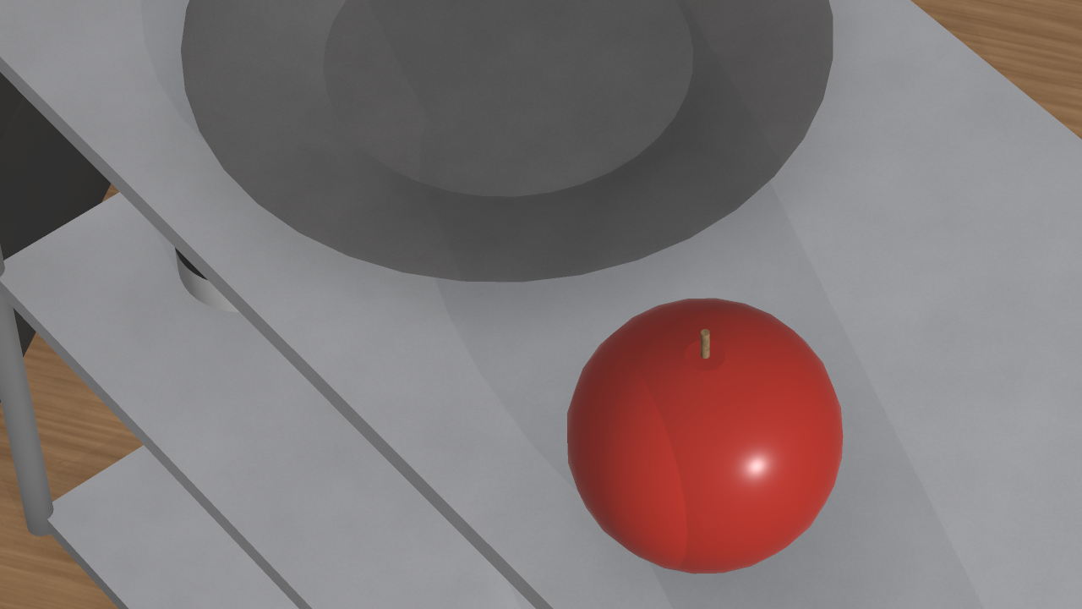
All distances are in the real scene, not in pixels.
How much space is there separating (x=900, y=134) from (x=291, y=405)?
25.3 centimetres

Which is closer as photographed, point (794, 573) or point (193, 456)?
point (794, 573)

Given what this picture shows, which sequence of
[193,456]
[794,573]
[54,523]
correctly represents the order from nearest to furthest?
[794,573] → [193,456] → [54,523]

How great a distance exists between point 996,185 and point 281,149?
0.23 metres

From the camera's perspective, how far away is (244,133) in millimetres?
1254

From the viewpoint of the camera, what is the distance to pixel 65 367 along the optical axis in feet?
5.25

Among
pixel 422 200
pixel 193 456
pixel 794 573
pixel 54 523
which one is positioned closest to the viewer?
pixel 794 573

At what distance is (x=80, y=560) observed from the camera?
1530 mm

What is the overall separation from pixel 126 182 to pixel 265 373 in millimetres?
153

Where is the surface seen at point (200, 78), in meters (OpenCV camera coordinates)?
(-0.109, -0.073, 1.268)

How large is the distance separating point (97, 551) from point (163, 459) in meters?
0.16

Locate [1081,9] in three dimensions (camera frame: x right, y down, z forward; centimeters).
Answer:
(23.4, -12.8, 171.2)

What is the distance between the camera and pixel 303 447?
1374 mm

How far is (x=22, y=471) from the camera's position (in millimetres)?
1514

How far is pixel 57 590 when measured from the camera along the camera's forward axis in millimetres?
1528

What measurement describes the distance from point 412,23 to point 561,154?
0.08 meters

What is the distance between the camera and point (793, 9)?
1282 millimetres

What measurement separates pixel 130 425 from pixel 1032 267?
342mm

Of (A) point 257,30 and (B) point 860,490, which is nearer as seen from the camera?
(B) point 860,490

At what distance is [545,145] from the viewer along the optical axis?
1260 millimetres

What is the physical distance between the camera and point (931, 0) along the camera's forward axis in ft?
5.64

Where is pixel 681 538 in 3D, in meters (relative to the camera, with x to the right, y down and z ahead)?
(0.040, 0.066, 1.115)
